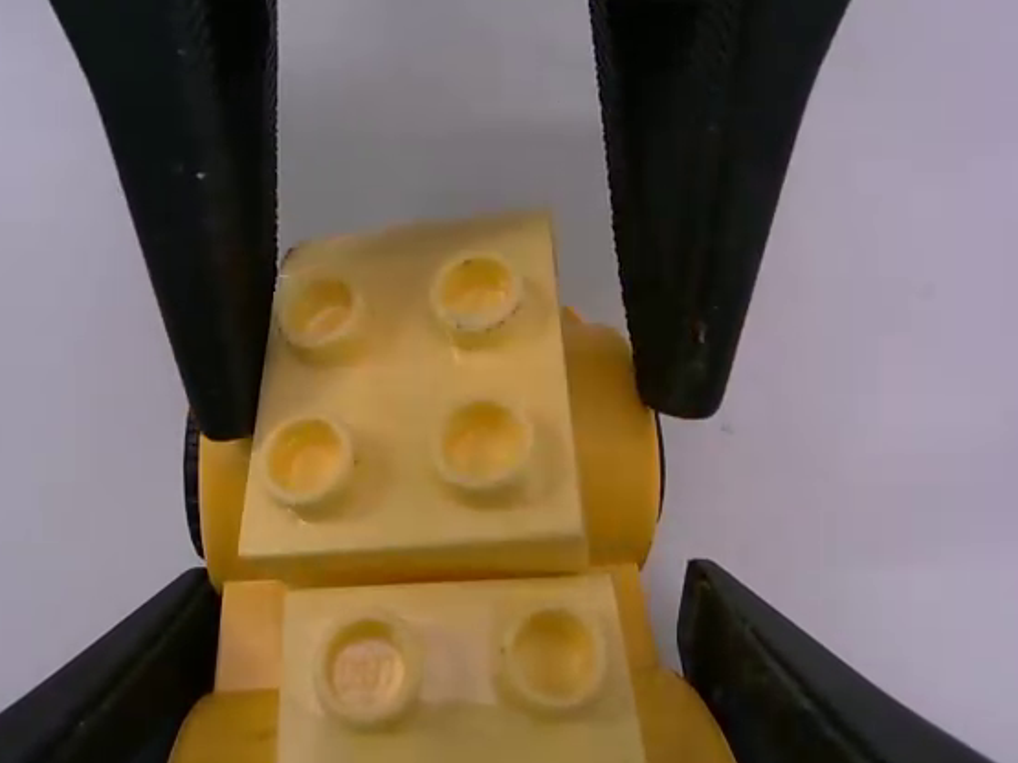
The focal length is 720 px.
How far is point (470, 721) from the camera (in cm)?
6.1
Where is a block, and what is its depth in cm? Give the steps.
Position in the image: (415, 459)
Edge pixels: (257, 423), (567, 390)
Size in pixels = √((567 − 257)² + (423 − 390)²) = 312 px
Actual size ≈ 3.2 cm
Depth = focal length × actual size / size in pixels = 720 × 3.2 / 312 = 7.4 cm
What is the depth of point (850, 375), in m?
0.133
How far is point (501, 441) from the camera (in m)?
0.072
